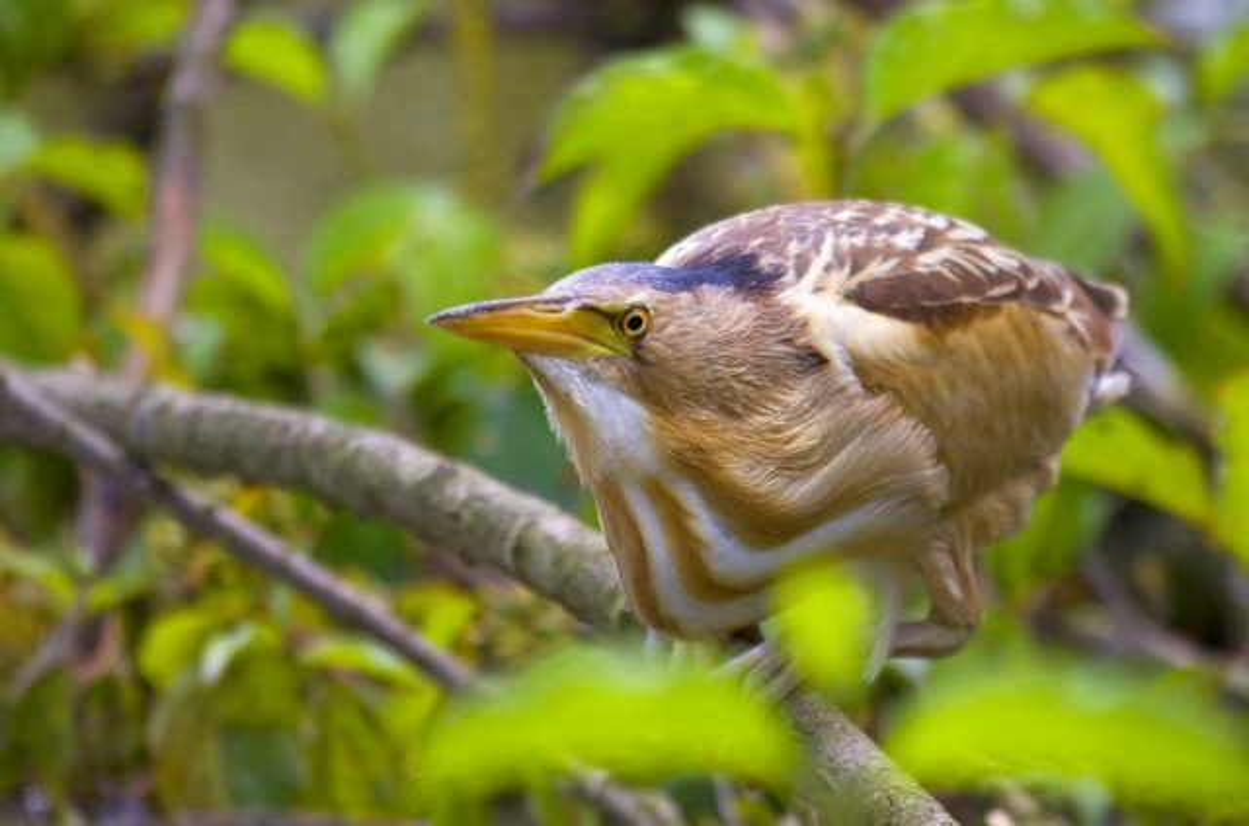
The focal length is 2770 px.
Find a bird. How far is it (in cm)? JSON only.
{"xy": [814, 405], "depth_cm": 71.2}
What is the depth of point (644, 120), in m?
0.949
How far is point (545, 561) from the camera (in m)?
0.770
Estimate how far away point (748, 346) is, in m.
0.700
